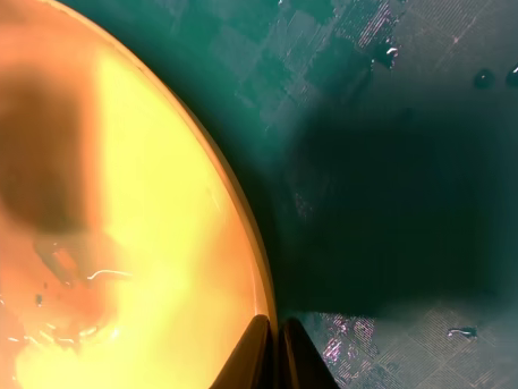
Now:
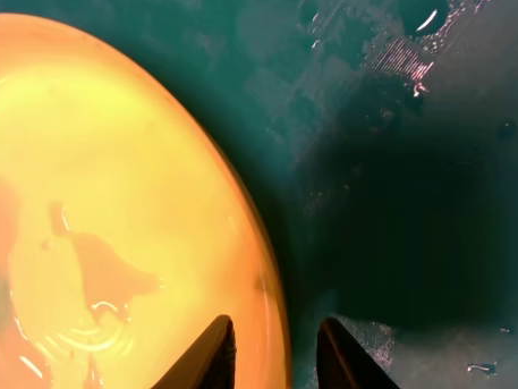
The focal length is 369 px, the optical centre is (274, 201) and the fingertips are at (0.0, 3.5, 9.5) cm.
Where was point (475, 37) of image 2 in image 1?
out of view
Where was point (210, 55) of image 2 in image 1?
[173, 15]
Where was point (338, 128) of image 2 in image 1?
[308, 87]
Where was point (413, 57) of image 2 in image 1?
[382, 7]
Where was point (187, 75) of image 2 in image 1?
[152, 38]
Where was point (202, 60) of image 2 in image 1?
[165, 21]
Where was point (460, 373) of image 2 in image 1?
[441, 338]
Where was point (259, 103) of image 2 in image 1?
[225, 66]
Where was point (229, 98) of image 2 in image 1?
[195, 61]
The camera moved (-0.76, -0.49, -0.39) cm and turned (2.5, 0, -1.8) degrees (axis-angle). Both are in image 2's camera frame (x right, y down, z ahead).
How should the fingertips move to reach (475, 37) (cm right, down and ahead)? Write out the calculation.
Same point in image 1: out of view, so can't triangulate
Depth ~ 8.5 cm
Right of the camera = (x - centre x) * depth / focal length = (475 - 274) * 8.5 / 369 = 4.6 cm
Down from the camera = (y - centre y) * depth / focal length = (37 - 201) * 8.5 / 369 = -3.8 cm
Offset = (right, down, depth) - fingertips = (4.6, -3.8, 8.5) - (0.0, 3.5, 9.5) = (4.6, -7.3, -1.0) cm
Is that point where the fingertips would close? no
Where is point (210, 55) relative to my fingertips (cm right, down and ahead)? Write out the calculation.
Same point in image 1: (173, 15)
Lens distortion: small
With the camera's turn undone = (173, 15) rotated by (-2.5, 0, 1.8) degrees = (181, 32)
Shift in x = 181 - 210 = -29 px
Pixels from centre = 181 - 274 = -93 px
Depth = (focal length * move right - pixels from centre * move ahead) / shift = (369 * (-0.76) - (-93) * (-0.39)) / (-29) = (-280.44 - 36.27) / (-29) = -316.71 / (-29) = 10.9 cm
Right of the camera = (x - centre x) * depth / focal length = (210 - 274) * 10.9 / 369 = -1.9 cm
Down from the camera = (y - centre y) * depth / focal length = (55 - 201) * 10.9 / 369 = -4.3 cm
Offset = (right, down, depth) - fingertips = (-1.9, -4.3, 10.9) - (0.0, 3.5, 9.5) = (-1.9, -7.8, 1.4) cm
Is that point where the fingertips would close? no
